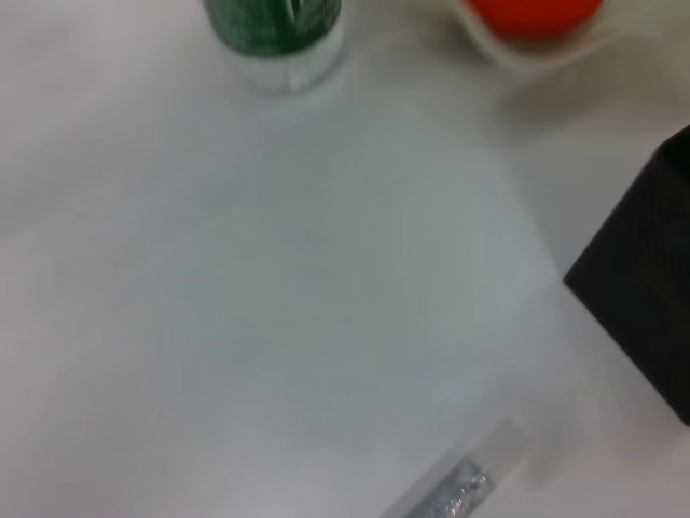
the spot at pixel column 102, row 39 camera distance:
31.9 centimetres
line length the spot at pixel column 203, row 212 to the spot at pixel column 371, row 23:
11.9 centimetres
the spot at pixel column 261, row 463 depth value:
24.4 centimetres
